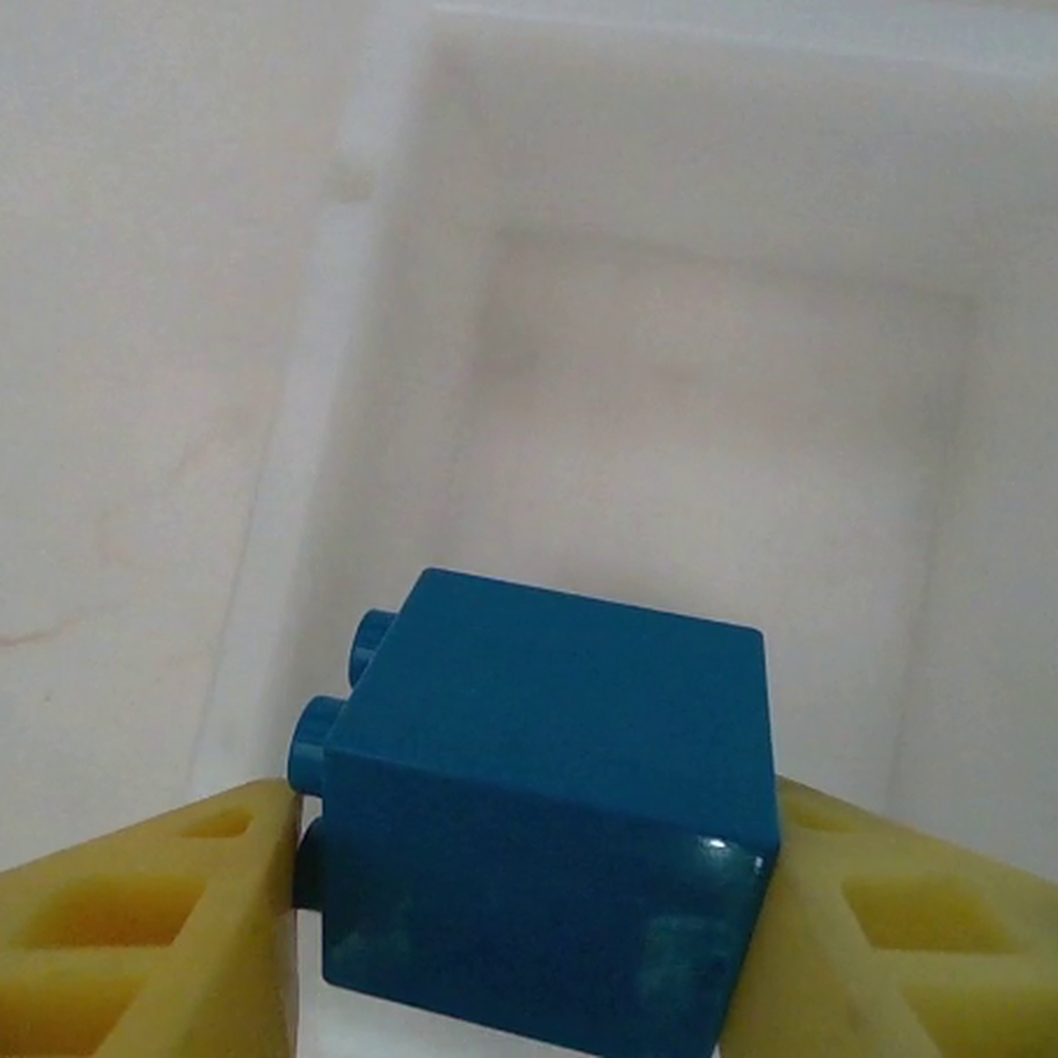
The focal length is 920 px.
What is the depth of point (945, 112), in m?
0.123
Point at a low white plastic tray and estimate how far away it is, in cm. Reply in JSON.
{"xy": [808, 316], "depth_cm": 18.8}
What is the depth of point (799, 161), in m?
0.139
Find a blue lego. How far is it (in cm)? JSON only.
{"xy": [539, 850], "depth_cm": 7.7}
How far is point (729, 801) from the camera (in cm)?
7.8
